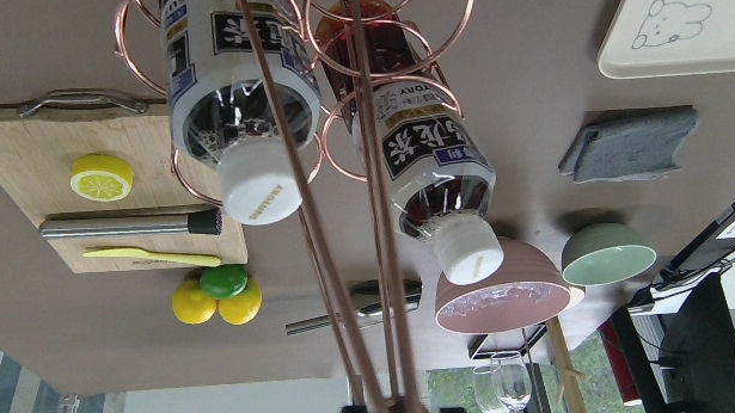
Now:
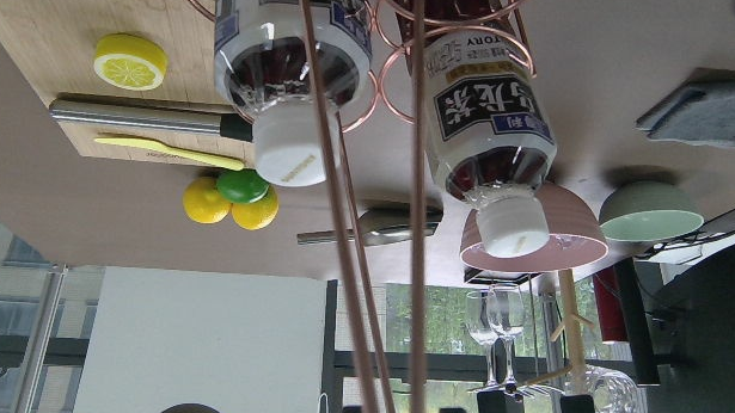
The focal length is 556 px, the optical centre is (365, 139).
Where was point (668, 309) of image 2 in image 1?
[673, 355]
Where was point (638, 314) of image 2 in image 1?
[643, 364]
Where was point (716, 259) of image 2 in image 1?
[698, 293]
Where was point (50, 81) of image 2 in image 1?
[38, 205]
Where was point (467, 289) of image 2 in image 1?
[474, 366]
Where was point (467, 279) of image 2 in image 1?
[472, 355]
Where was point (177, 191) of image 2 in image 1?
[166, 296]
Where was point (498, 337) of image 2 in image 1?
[509, 409]
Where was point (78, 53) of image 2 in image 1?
[58, 176]
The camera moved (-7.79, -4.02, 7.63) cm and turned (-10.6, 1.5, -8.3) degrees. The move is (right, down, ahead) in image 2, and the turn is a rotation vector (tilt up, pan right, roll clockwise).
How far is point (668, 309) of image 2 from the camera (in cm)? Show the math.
Same point in image 1: (673, 355)
Lens distortion: small
Corrected for the turn = (673, 355) rotated by (10.6, -1.5, 8.3) degrees = (613, 279)
Parallax in x = 613 − 668 = -55 px
Pixels from centre = 613 − 365 = 248 px
Depth = (focal length × move right − pixels from centre × move ahead) / parallax = (556 × (-7.79) − 248 × 7.63) / (-55) = (-4331.24 − 1892.24) / (-55) = -6223.48 / (-55) = 113.2 cm
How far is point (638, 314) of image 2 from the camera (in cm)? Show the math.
Same point in image 1: (643, 364)
Lens distortion: small
Corrected for the turn = (643, 364) rotated by (10.6, -1.5, 8.3) degrees = (584, 283)
Parallax in x = 584 − 638 = -54 px
Pixels from centre = 584 − 365 = 219 px
Depth = (focal length × move right − pixels from centre × move ahead) / parallax = (556 × (-7.79) − 219 × 7.63) / (-54) = (-4331.24 − 1670.97) / (-54) = -6002.21 / (-54) = 111.2 cm
